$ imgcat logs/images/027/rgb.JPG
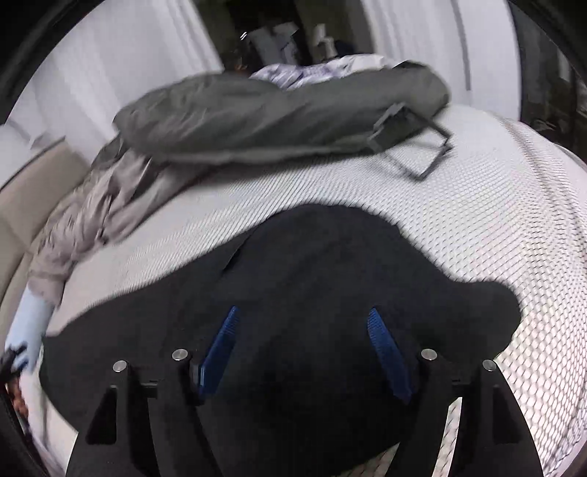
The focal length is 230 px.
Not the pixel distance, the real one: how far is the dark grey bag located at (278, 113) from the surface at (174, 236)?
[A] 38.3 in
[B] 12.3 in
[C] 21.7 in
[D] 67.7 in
B
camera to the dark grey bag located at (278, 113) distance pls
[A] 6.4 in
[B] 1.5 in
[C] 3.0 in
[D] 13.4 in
D
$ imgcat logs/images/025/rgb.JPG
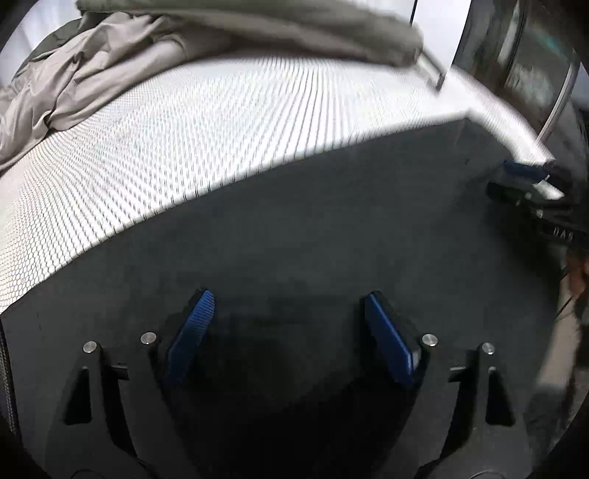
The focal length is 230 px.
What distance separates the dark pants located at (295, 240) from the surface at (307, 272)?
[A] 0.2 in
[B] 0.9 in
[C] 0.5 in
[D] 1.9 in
B
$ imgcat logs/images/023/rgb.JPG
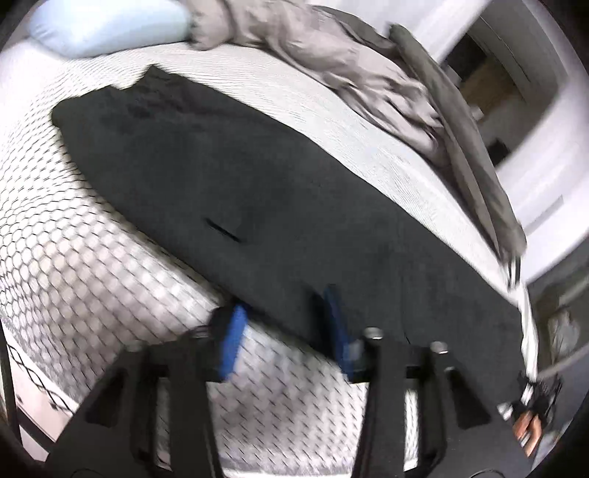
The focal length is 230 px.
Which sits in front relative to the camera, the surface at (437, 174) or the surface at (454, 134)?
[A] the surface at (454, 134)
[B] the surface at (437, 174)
A
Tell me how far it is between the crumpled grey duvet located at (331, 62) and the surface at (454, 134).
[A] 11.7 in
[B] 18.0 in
B
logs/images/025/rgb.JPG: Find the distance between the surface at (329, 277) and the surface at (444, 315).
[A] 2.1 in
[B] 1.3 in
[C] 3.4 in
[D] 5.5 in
C
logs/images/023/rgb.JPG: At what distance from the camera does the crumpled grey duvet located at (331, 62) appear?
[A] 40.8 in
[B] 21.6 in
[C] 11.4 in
B
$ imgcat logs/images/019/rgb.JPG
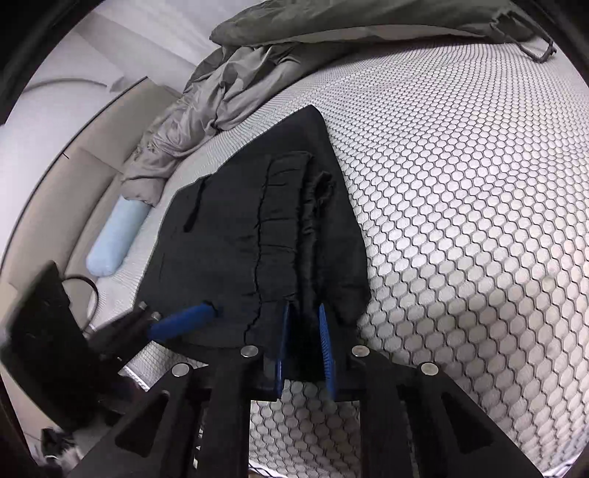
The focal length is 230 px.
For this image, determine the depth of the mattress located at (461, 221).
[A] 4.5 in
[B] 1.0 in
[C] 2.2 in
A
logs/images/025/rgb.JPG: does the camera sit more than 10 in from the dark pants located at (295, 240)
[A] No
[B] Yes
A
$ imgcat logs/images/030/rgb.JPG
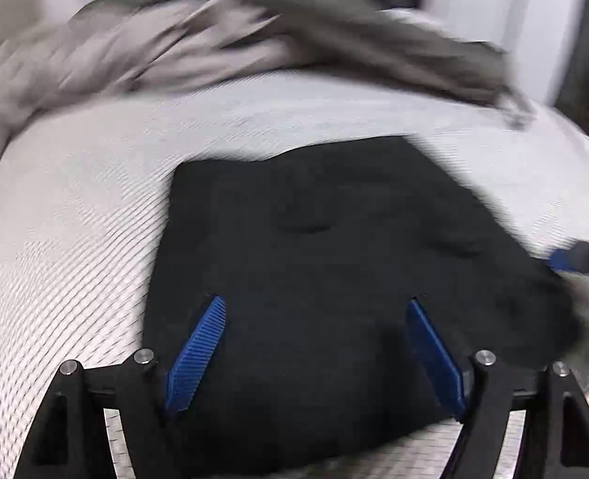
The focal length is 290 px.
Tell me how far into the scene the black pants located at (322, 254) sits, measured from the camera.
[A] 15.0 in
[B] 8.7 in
B
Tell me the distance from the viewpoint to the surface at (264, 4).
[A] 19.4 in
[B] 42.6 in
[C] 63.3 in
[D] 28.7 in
A
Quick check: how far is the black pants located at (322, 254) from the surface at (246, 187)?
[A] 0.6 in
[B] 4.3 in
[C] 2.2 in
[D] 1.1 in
B
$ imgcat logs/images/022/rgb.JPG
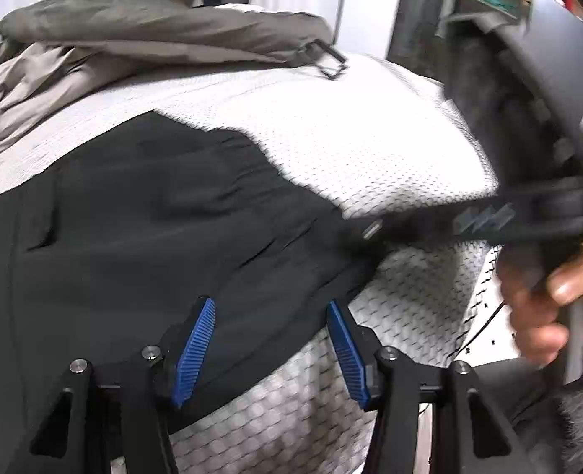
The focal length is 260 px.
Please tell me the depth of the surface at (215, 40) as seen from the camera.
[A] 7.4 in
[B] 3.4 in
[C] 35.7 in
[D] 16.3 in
D
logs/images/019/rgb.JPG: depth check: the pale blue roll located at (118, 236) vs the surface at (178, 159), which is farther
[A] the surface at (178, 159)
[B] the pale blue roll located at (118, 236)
A
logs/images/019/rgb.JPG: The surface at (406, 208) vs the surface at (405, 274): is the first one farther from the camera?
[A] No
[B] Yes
B
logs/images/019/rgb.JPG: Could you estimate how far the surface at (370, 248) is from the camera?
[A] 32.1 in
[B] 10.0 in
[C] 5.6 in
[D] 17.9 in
C
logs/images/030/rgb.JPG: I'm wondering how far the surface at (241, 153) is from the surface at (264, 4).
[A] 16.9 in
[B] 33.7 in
A
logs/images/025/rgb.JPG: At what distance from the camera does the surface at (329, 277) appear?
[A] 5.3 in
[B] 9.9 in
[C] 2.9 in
A
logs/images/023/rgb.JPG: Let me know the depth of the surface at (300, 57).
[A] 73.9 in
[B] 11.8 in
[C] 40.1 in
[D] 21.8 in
D
